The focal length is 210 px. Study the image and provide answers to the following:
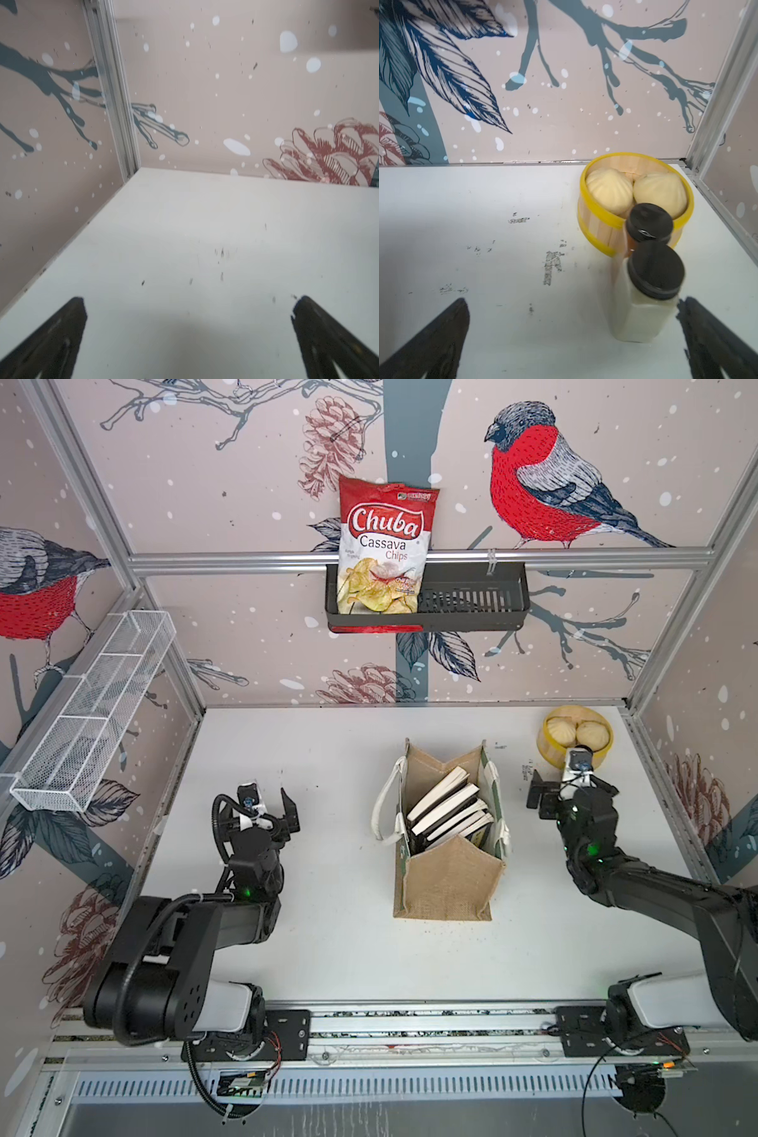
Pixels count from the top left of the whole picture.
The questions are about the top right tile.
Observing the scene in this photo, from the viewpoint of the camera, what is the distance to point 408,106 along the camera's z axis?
1.347 feet

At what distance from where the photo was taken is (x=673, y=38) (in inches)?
14.52

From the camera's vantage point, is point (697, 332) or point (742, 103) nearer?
point (697, 332)

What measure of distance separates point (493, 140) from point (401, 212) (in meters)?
0.204

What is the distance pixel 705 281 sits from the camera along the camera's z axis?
0.269 m

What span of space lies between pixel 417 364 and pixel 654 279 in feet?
0.474

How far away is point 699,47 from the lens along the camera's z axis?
14.87 inches

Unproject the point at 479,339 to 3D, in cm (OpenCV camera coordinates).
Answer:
(-8.8, 14.0, 21.8)

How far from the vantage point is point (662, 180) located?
0.289m

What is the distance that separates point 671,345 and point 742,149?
0.361 meters

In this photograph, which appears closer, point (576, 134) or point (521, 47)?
point (521, 47)

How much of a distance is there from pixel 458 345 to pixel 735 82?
1.735 feet

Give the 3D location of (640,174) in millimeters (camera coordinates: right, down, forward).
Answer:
(127, -25, 363)

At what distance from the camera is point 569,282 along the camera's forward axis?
26.5 centimetres

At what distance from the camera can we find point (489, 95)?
412 mm

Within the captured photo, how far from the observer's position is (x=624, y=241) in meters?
0.213

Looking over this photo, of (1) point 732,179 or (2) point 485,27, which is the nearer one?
(2) point 485,27
